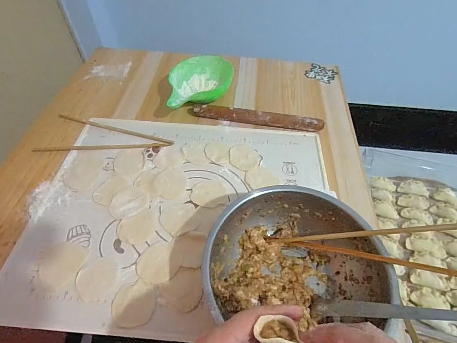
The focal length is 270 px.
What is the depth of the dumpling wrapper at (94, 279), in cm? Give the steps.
Edges: (97, 258), (97, 301)
True span ≈ 6.1 cm
Span in pixels = 301 - 258 = 43 px
Depth = focal length × true span / span in pixels = 270 × 6.1 / 43 = 38.3 cm
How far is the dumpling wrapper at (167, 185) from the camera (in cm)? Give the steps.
Edges: (152, 183), (187, 183)
True span ≈ 6.4 cm
Span in pixels = 187 - 152 = 35 px
Depth = focal length × true span / span in pixels = 270 × 6.4 / 35 = 49.4 cm
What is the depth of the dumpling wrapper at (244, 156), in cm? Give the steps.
Edges: (229, 158), (260, 158)
True span ≈ 6.1 cm
Span in pixels = 260 - 229 = 31 px
Depth = focal length × true span / span in pixels = 270 × 6.1 / 31 = 53.1 cm
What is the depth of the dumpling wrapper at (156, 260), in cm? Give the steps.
Edges: (136, 273), (173, 245)
True span ≈ 6.9 cm
Span in pixels = √((173 - 136)² + (273 - 245)²) = 46 px
Depth = focal length × true span / span in pixels = 270 × 6.9 / 46 = 40.5 cm
